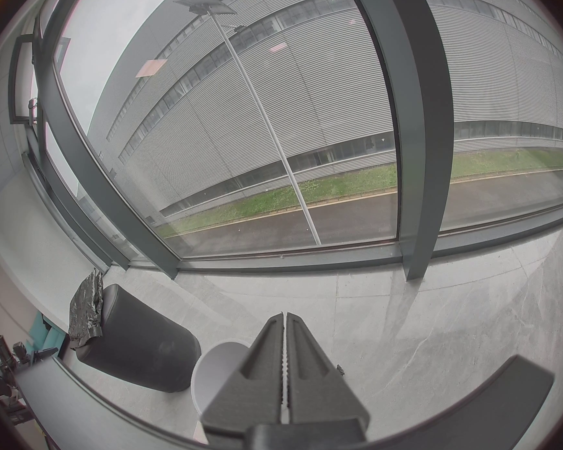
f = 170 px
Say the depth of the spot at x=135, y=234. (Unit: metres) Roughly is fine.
0.89 metres.
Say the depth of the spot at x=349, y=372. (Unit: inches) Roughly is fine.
15 inches.
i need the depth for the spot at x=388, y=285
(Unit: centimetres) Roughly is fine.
53 centimetres.
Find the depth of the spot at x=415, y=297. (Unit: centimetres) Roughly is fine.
45 centimetres.
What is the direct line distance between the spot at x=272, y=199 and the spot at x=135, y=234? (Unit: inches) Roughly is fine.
39 inches.
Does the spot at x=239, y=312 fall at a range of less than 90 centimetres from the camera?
Yep.
